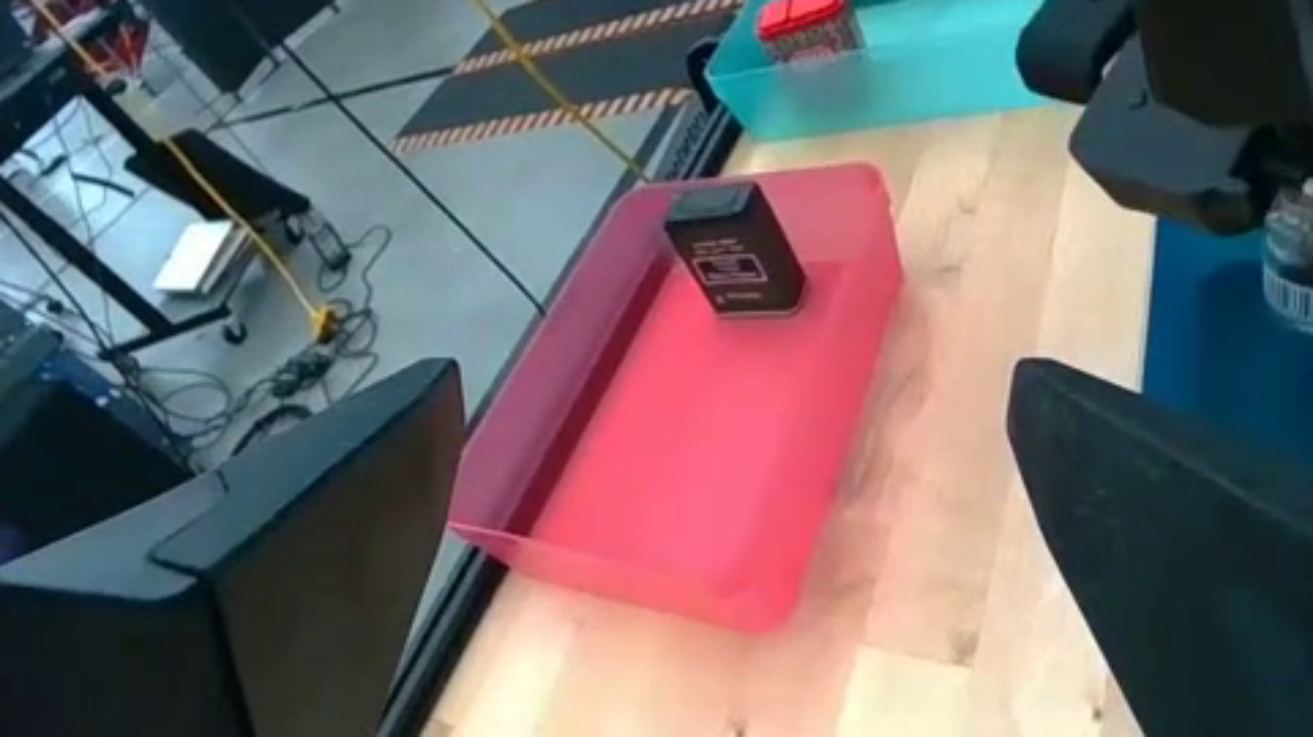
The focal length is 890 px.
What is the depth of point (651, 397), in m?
0.537
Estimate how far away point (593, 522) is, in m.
0.486
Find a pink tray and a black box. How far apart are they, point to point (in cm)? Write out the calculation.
Pink tray: at (653, 457), depth ≈ 50.1 cm
Black box: at (727, 233), depth ≈ 50.5 cm
Difference in the image plane ≈ 13.3 cm
Depth difference = 50.5 - 50.1 = 0.4 cm
Straight-line distance = sqrt(difference in the image plane^2 + depth difference^2) = sqrt(13.3^2 + 0.4^2) = 13.3 cm
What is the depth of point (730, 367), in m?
0.525
